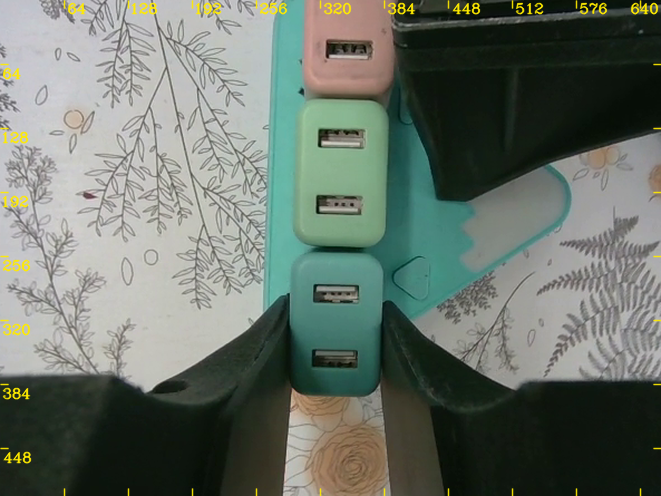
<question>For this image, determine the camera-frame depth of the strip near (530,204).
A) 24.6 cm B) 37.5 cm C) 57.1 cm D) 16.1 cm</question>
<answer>D</answer>
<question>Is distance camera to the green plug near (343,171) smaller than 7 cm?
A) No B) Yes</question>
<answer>A</answer>
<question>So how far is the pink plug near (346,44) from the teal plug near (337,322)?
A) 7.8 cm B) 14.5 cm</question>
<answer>A</answer>
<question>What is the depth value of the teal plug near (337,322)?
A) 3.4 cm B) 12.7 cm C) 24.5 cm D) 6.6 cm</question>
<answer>B</answer>
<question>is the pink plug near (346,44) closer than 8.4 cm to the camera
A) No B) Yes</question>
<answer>A</answer>
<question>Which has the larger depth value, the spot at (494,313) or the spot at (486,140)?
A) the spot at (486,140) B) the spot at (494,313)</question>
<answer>B</answer>
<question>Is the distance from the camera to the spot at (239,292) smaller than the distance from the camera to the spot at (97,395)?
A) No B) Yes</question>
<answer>A</answer>
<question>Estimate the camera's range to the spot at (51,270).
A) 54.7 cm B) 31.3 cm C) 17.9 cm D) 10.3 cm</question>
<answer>C</answer>
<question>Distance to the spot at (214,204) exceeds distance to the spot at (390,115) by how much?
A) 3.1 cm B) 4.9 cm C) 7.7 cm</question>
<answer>A</answer>
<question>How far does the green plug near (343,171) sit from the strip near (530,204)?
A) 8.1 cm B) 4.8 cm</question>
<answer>A</answer>
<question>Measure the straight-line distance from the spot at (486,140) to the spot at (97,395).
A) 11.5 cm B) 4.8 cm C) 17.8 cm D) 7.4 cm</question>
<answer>A</answer>
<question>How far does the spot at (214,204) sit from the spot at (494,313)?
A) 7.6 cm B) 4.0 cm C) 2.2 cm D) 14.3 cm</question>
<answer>D</answer>
